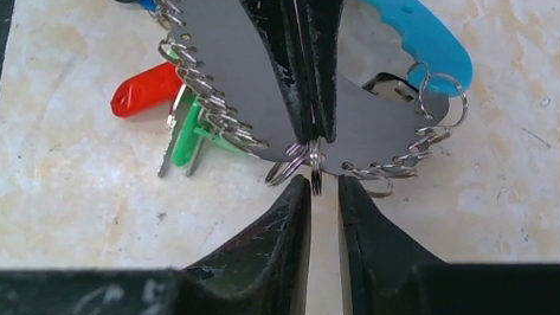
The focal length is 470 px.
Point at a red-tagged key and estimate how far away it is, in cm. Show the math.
Pixel: (145, 90)
Edges: (138, 74), (151, 106)
Span in pixels = √((151 − 138)² + (106 − 74)²) = 35 px
Physical span ≈ 1.8 cm
Distance = focal length × physical span ÷ span in pixels = 470 × 1.8 ÷ 35 = 24.2 cm
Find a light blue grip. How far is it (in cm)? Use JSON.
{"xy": [429, 42], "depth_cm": 20.6}
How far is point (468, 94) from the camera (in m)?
0.260
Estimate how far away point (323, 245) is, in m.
0.234
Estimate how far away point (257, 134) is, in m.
0.168
